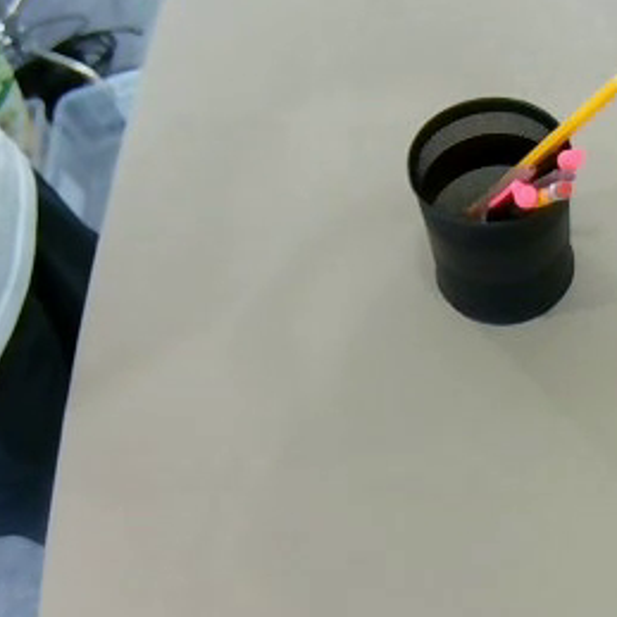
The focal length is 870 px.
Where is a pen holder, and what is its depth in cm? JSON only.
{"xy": [501, 268], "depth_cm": 43.7}
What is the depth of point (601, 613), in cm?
42.6
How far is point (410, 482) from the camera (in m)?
0.468
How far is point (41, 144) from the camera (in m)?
1.747
